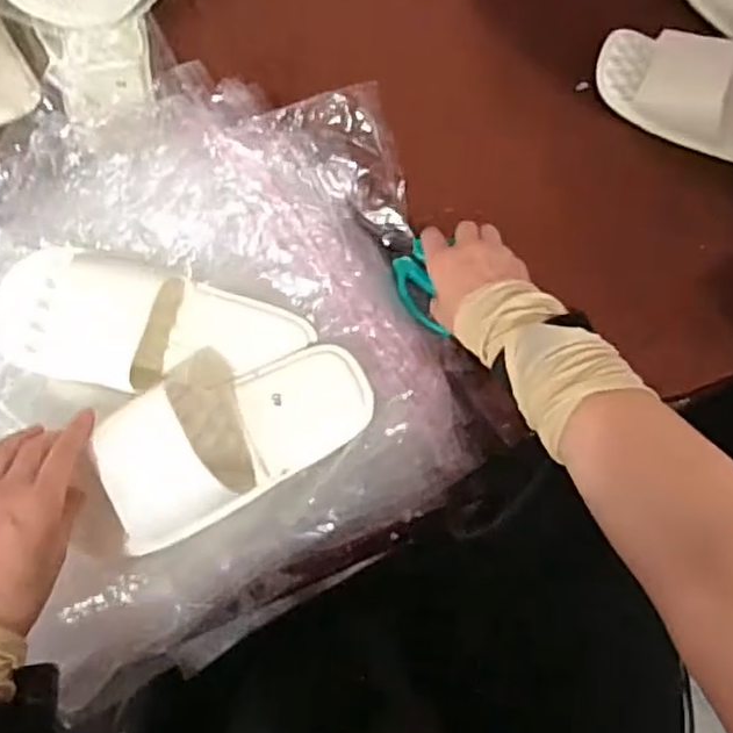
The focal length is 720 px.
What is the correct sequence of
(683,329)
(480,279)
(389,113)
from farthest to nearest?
(389,113)
(683,329)
(480,279)

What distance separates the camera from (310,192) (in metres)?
0.59

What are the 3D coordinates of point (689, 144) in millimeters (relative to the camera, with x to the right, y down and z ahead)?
(300, -206, 674)

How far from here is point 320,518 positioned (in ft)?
1.73

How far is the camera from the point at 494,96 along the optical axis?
2.266 feet

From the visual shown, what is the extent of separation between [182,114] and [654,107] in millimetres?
431

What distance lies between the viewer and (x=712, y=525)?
359 millimetres

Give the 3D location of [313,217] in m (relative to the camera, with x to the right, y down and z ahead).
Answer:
(-0.043, -0.120, 0.586)

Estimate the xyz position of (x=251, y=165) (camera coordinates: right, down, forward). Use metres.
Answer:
(-0.092, -0.160, 0.579)

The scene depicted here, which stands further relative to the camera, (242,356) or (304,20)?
(304,20)

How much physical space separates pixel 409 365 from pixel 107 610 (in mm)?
277

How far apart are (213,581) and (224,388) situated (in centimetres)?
13.9

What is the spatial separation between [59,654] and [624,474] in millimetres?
362

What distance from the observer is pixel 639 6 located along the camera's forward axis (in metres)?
0.75

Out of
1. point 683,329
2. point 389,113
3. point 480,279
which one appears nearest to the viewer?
point 480,279

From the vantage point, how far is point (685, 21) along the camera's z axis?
0.74 m

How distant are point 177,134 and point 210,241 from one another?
0.276ft

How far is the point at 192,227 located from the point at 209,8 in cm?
29.9

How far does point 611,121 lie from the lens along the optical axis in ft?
2.27

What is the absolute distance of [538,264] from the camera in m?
0.62

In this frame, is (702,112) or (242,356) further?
(702,112)

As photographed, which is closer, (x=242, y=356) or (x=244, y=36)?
(x=242, y=356)

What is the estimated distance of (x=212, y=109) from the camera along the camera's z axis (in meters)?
0.56
